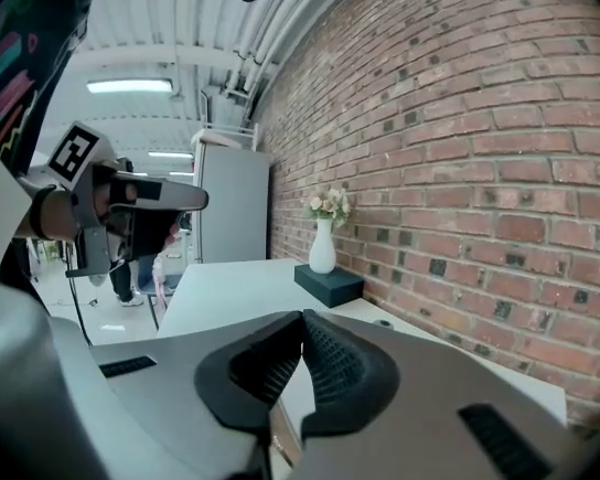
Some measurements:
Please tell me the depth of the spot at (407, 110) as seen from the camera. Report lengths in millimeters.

About 376 mm from the camera.

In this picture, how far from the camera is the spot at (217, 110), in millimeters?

Roughly 2176 mm from the viewpoint.

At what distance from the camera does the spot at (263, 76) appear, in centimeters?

Its depth is about 165.4 cm.

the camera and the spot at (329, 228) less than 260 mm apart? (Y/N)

N.

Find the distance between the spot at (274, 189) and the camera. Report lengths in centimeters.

It's roughly 140.3 cm from the lens.

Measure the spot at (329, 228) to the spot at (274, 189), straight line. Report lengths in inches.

36.9 in or so.

